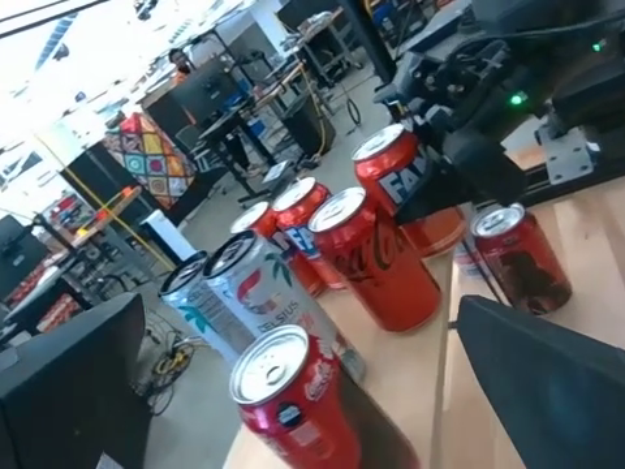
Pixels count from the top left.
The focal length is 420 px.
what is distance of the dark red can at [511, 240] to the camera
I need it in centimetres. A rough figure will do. 42 cm
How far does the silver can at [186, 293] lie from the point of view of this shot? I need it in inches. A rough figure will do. 13 in
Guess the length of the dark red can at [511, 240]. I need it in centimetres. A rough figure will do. 13 cm
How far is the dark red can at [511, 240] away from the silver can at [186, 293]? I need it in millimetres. 323 mm
